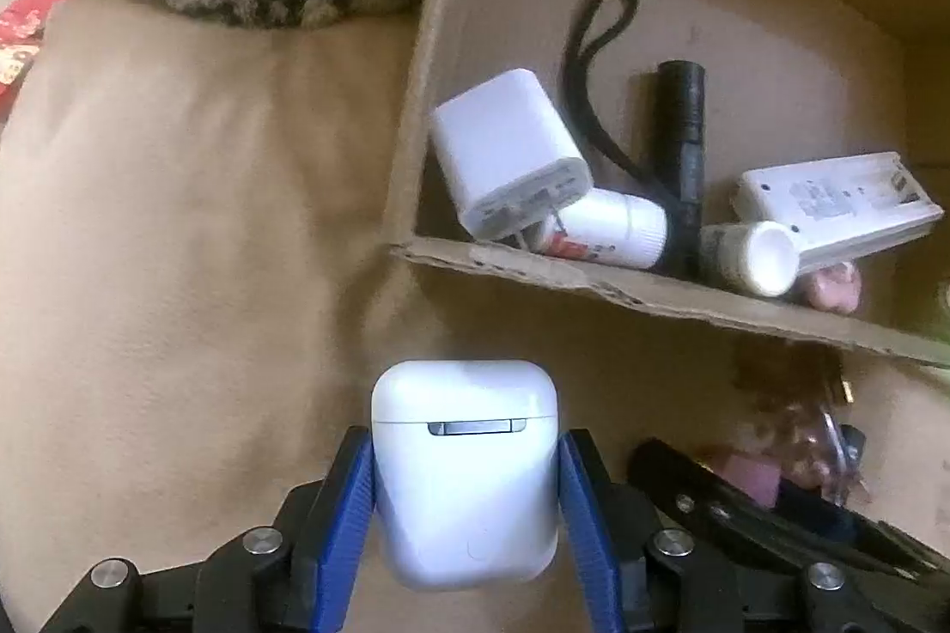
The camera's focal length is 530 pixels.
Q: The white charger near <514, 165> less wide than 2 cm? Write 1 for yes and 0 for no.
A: 0
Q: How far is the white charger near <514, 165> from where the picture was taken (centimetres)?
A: About 14.9 cm from the camera.
